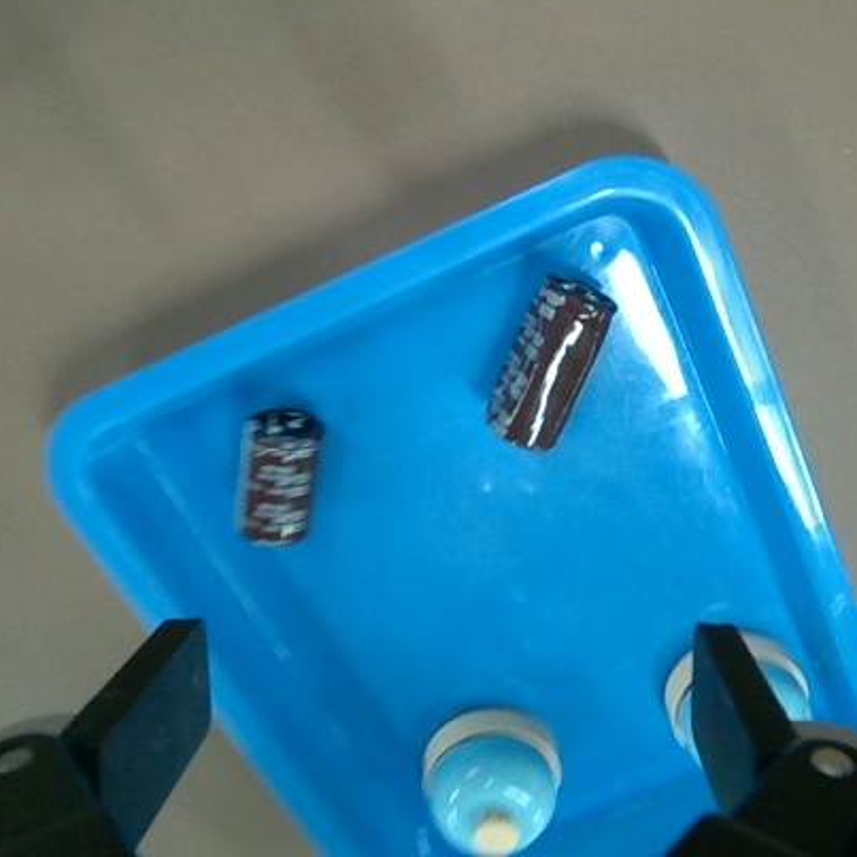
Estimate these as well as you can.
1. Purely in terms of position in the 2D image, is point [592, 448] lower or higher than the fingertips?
Higher.
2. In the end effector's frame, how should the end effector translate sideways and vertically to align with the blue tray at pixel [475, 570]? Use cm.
0.2 left, then 4.8 down
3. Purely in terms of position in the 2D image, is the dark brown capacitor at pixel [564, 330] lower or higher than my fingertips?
Higher.
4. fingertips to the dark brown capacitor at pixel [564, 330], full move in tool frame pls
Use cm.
3.2 right, then 6.0 up, then 13.3 forward
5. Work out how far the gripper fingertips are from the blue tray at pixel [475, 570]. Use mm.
195
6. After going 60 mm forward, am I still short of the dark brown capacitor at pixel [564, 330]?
Yes.
